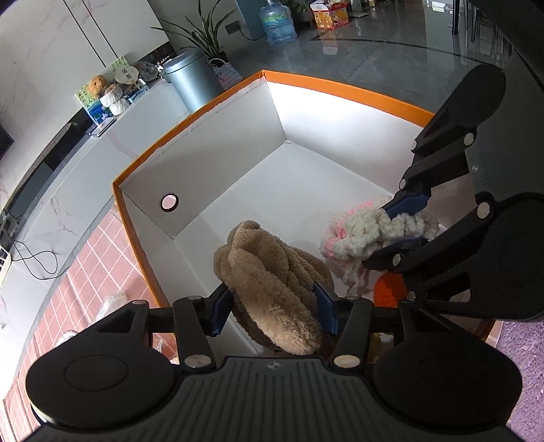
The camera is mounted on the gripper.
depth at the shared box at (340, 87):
7.7 inches
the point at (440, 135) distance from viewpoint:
4.6 inches
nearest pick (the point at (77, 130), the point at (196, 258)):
The point at (196, 258)
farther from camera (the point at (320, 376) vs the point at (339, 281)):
The point at (339, 281)
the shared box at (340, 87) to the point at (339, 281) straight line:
6.6 inches
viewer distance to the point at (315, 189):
10.2 inches
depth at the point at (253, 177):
11.6 inches
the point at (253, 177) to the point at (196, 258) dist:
4.5 inches
